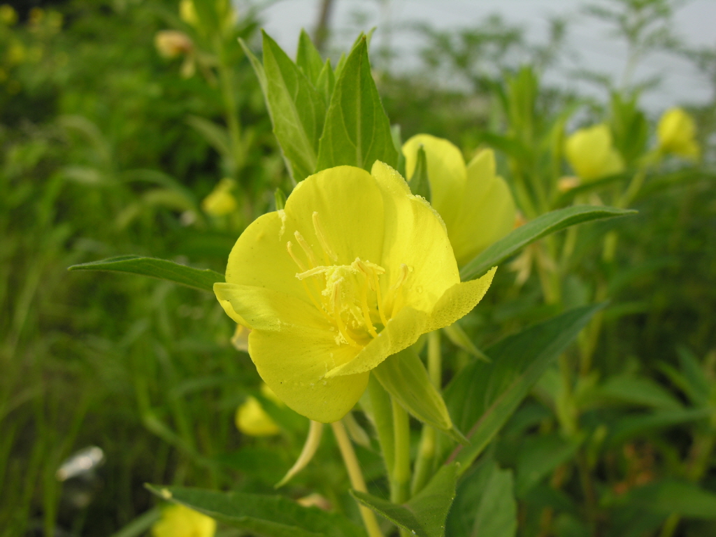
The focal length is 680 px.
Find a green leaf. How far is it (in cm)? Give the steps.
Location: (534, 235)
Opposite edges: (459, 272), (634, 210)
Size in the image = √((634 − 459)² + (272 − 210)²) = 186 px
Physical size ≈ 3.0 cm
Distance from the camera = focal length × physical size ÷ size in the image = 680 × 3.0 ÷ 186 = 11.0 cm
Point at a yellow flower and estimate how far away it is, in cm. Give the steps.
Location: (340, 284)
Opposite edges: (257, 368), (424, 201)
Size in the image = √((424 − 257)² + (368 − 201)²) = 236 px
Physical size ≈ 4.1 cm
Distance from the camera = focal length × physical size ÷ size in the image = 680 × 4.1 ÷ 236 = 11.8 cm
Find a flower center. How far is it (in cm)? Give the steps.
Location: (347, 289)
Opposite edges: (289, 241), (386, 324)
Size in the image = √((386 − 289)² + (324 − 241)²) = 128 px
Physical size ≈ 2.3 cm
Distance from the camera = focal length × physical size ÷ size in the image = 680 × 2.3 ÷ 128 = 12.2 cm
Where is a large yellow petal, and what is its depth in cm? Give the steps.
Location: (414, 242)
Opposite edges: (385, 164), (431, 308)
Size in the image = √((431 − 385)² + (308 − 164)²) = 151 px
Physical size ≈ 2.6 cm
Distance from the camera = focal length × physical size ÷ size in the image = 680 × 2.6 ÷ 151 = 11.7 cm
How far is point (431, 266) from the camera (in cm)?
11.4
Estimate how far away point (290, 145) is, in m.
0.13
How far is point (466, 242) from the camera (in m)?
0.14
